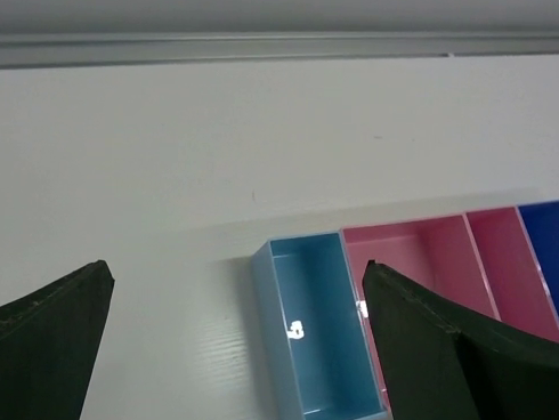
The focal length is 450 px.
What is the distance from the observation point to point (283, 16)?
23.58 inches

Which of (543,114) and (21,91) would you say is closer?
(21,91)

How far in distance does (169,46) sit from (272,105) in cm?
14.5

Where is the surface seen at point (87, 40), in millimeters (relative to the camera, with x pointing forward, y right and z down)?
(505, -223, -196)

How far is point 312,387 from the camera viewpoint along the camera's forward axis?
43.8 cm

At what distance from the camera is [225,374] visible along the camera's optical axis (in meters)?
0.42

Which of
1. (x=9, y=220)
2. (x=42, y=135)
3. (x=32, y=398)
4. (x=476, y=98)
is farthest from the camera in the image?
(x=476, y=98)

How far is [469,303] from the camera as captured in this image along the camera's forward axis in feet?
1.59

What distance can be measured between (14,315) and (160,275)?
345mm

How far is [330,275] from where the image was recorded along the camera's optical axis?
1.467 ft

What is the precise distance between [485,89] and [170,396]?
0.60 metres

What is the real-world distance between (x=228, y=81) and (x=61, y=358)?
46.8cm

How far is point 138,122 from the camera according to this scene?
18.87 inches

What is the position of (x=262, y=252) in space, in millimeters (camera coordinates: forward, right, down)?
(421, -16, 40)

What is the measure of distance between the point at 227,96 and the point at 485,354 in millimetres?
489

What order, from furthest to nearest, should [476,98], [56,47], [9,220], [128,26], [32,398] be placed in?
[476,98] > [128,26] > [56,47] > [9,220] > [32,398]

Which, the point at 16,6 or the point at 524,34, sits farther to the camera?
the point at 524,34

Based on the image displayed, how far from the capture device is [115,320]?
0.40 metres

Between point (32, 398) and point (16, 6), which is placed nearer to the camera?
point (32, 398)

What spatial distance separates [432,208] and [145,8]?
0.42 m

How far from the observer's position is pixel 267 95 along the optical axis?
1.791 feet

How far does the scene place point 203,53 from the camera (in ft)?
1.80

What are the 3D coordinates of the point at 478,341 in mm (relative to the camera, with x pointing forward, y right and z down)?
(80, 35, 23)
